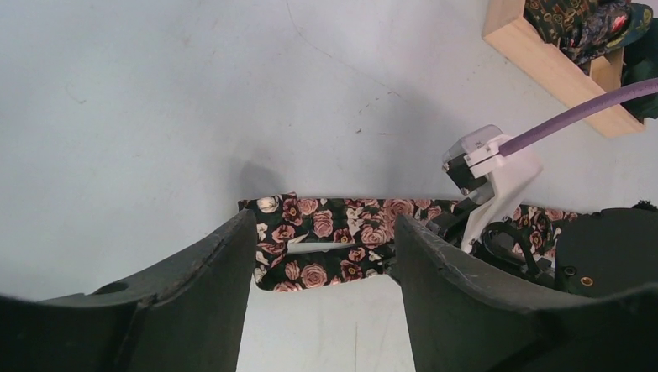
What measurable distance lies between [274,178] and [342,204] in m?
0.070

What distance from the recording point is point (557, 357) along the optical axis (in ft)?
0.166

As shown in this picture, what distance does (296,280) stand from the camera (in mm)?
312

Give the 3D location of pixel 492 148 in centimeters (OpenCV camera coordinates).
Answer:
(9.8, -2.3, 21.5)

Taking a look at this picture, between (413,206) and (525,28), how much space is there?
26.4 centimetres

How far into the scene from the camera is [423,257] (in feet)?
0.349

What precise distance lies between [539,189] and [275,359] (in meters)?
0.409

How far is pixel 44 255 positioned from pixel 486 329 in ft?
0.916

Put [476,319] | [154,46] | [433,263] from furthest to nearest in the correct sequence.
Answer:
[154,46]
[433,263]
[476,319]

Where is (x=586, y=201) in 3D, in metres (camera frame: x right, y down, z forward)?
(0.393, 0.024, 0.546)

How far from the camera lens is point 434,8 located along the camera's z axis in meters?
0.431

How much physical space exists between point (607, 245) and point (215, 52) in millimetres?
299

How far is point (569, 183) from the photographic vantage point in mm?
528

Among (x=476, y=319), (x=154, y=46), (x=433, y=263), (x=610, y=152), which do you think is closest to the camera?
(x=476, y=319)

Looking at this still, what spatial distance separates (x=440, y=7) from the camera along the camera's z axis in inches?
17.19

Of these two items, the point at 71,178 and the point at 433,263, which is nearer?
the point at 433,263

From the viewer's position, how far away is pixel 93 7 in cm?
26.4

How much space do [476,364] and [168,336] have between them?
0.197 feet

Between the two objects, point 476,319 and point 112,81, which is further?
point 112,81

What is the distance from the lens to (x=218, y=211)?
293mm

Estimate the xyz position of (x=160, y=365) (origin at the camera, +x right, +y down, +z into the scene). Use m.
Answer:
(-0.032, 0.034, 0.068)

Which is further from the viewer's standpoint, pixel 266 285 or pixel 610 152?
pixel 610 152

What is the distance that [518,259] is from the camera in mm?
242
